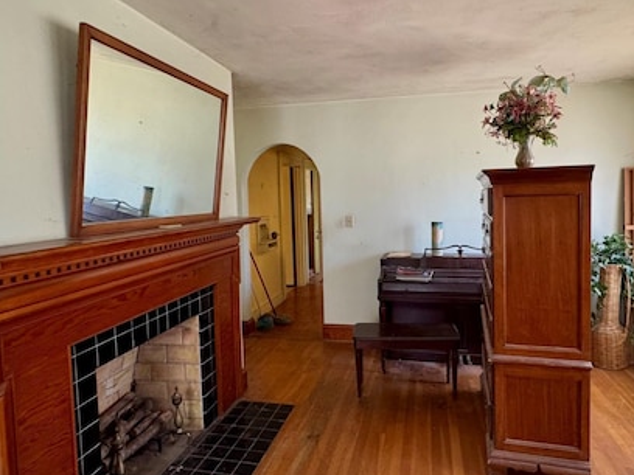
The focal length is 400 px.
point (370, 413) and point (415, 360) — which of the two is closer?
point (370, 413)

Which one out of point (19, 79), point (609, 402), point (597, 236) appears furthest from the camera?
point (597, 236)

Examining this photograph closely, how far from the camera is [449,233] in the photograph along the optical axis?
147 inches

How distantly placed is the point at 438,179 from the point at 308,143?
1351 millimetres

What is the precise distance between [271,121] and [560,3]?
9.20 feet

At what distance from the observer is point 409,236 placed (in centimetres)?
386

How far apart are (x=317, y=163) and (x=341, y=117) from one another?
52 centimetres

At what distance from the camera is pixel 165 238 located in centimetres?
199

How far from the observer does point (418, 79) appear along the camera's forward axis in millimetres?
3193

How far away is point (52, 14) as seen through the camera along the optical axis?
1.58 m

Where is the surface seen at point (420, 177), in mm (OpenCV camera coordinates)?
(1017, -585, 3763)

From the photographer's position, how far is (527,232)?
184cm

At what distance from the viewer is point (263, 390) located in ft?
10.2

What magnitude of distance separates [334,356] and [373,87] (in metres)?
2.46

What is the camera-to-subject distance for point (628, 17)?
6.58 ft

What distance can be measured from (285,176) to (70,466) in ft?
15.2

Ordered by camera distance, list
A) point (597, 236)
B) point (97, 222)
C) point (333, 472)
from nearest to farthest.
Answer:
point (97, 222)
point (333, 472)
point (597, 236)

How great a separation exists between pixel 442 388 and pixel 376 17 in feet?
8.48

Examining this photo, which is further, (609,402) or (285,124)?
(285,124)

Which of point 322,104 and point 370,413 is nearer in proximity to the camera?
point 370,413

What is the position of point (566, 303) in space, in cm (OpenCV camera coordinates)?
(120, 31, 182)

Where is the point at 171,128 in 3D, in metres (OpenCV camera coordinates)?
(-0.76, -0.59, 2.16)

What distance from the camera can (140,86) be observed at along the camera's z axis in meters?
1.90
